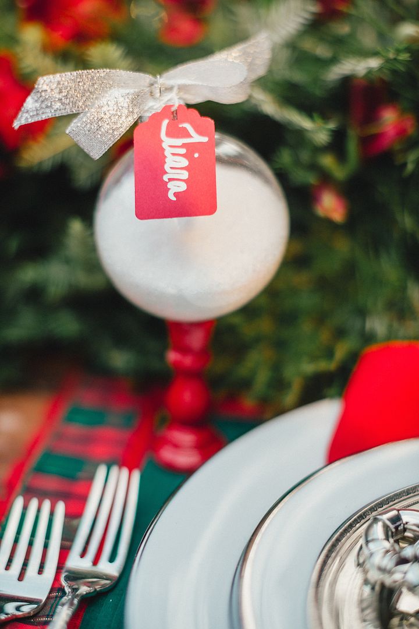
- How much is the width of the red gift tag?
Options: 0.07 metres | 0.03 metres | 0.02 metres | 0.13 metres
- 0.03 metres
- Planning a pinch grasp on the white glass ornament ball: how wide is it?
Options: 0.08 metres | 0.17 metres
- 0.08 metres
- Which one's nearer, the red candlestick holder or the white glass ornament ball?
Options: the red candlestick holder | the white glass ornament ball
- the white glass ornament ball
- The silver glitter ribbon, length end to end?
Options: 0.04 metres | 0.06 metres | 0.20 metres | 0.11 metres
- 0.11 metres
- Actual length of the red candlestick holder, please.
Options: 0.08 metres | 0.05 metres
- 0.08 metres
